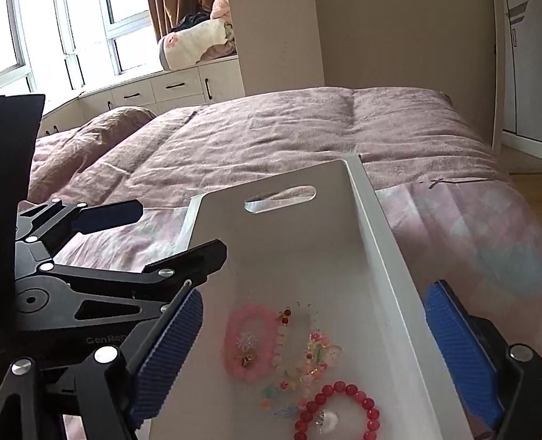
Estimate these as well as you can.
Does the gap between the lens and point (143,133) exceed 210 cm? Return a boolean.
Answer:
false
Does the gap between the lens and point (103,199) exceed 80 cm? Return a boolean.
Answer:
false
Does the gap between the lens and point (298,131) exceed 40 cm? Return a boolean.
Answer:
true
Does the gap between the lens and point (359,80) exceed 220 cm? Return a boolean.
Answer:
false
Does the gap between the lens and point (113,337) exceed 5 cm? Return a boolean.
Answer:
true
Does the gap between the lens and point (233,52) exceed 300 cm? Return a boolean.
Answer:
false
How long would a straight line from point (103,199) to point (113,337) be? Reply in plain English.
Answer:
A straight line from point (103,199) to point (113,337) would be 58.3 cm long.
What's the range from the camera to point (399,68)? Reply in plain English.
Answer:
Seen from the camera, point (399,68) lies at a depth of 130.1 cm.
